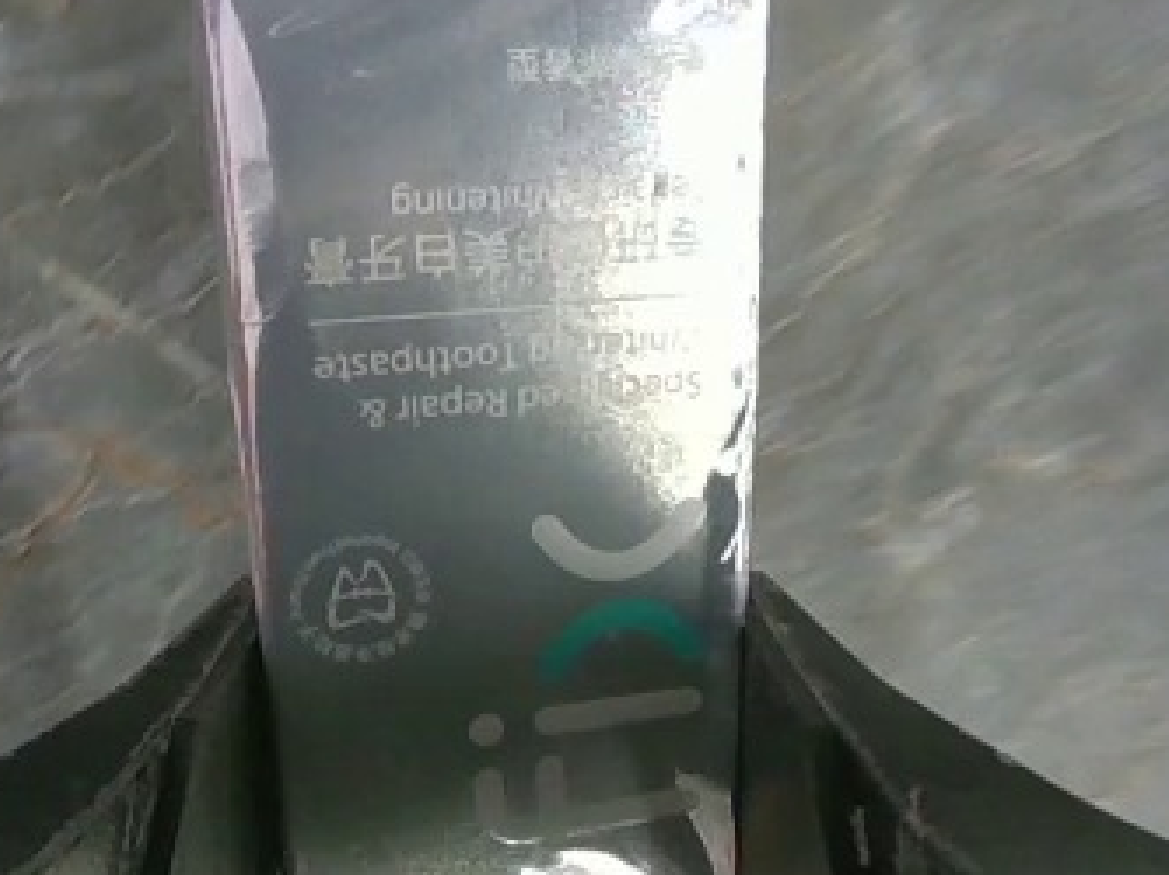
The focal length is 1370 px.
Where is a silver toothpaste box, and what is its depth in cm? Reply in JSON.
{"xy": [488, 113], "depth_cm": 11.0}
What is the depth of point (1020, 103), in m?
0.283
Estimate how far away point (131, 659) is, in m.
0.219
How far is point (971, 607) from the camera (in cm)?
29.4
